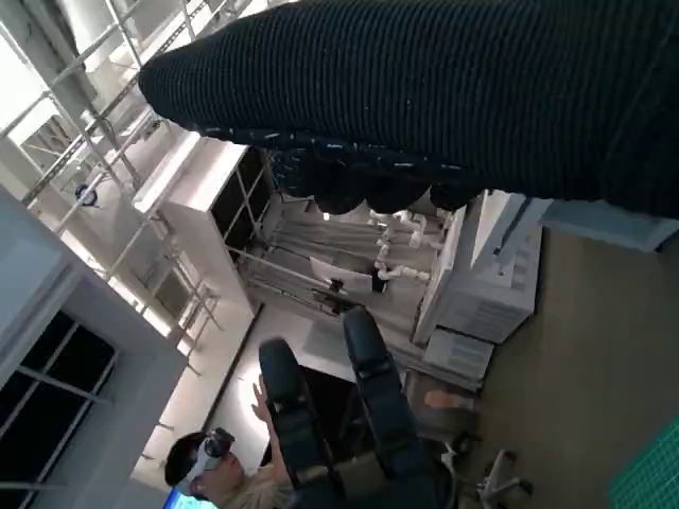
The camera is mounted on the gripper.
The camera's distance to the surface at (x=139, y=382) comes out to 10.6 feet.
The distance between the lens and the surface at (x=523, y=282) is 10.6 feet.
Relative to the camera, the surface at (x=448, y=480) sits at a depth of 8.1 feet.
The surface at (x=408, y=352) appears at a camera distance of 14.3 feet.
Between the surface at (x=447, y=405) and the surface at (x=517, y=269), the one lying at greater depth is the surface at (x=447, y=405).
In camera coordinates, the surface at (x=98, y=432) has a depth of 10.1 feet.
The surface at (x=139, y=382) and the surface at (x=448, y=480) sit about 7.6 feet from each other.
